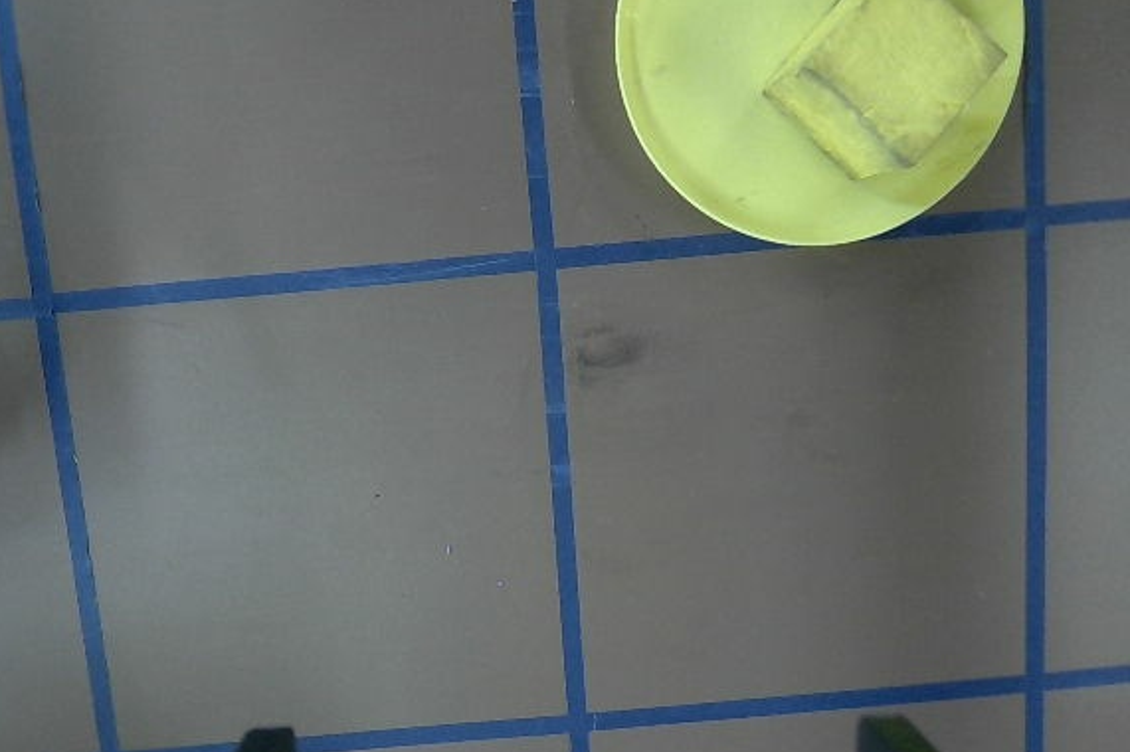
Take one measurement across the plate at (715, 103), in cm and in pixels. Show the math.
Actual size ≈ 17.7 cm
Edge pixels: (620, 87), (1016, 87)
Apparent size = 1016 - 620 = 396 px
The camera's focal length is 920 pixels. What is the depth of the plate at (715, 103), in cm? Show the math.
Distance = focal length × actual size / apparent size = 920 × 17.7 / 396 = 41.1 cm
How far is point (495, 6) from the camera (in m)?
0.421
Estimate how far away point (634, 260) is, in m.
0.438
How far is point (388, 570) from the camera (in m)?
0.459
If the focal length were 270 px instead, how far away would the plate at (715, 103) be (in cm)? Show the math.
Distance = focal length × actual size / apparent size = 270 × 17.7 / 396 = 12.1 cm
